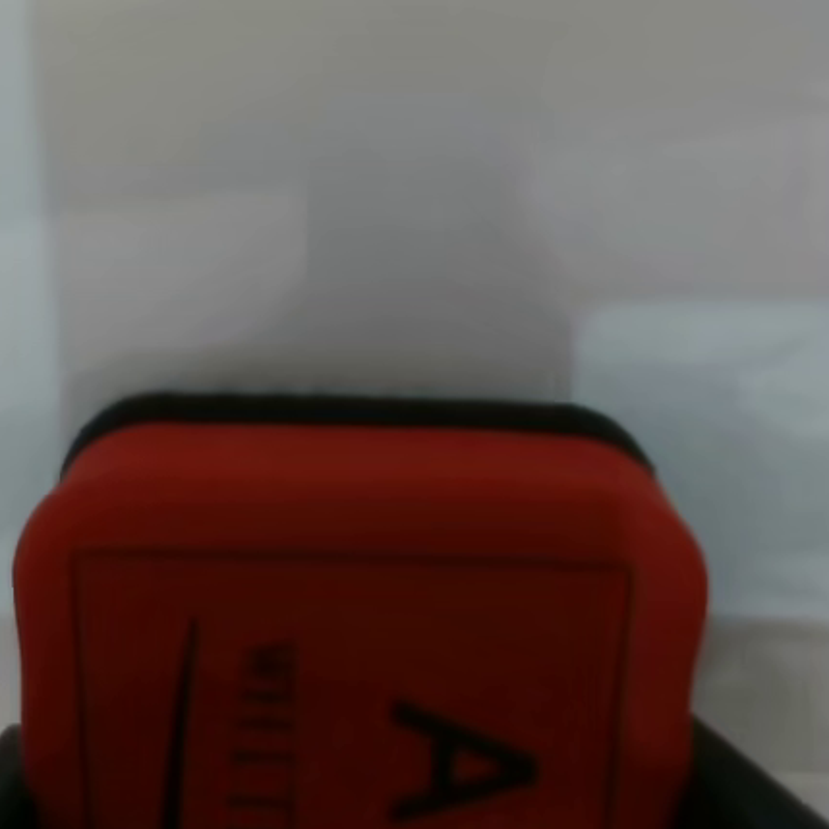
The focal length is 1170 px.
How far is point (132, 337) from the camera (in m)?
0.101
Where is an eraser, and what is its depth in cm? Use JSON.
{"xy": [356, 659], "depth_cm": 9.2}
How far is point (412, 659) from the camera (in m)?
0.092
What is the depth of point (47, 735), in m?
0.096
